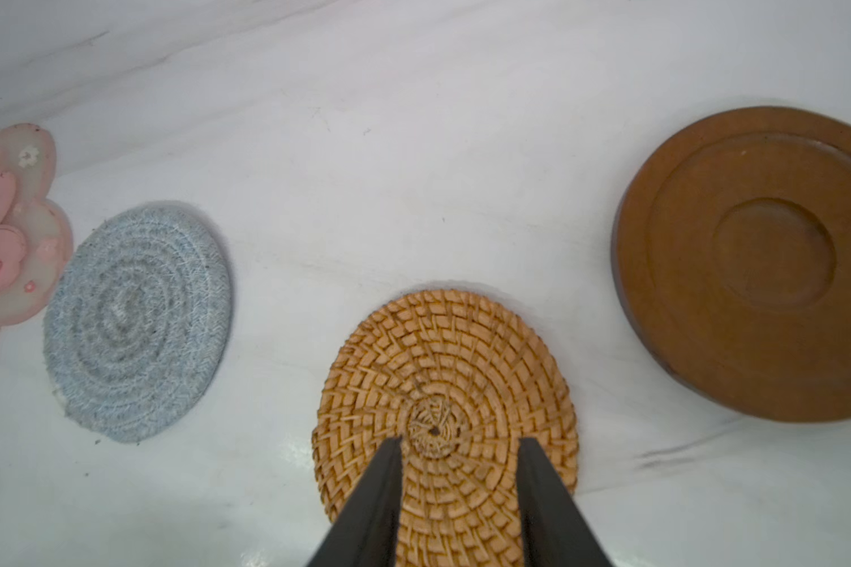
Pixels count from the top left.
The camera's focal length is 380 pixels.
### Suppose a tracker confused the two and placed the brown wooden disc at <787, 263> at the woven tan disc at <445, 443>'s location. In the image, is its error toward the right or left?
left

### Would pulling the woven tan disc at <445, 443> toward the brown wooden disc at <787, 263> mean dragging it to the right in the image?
yes

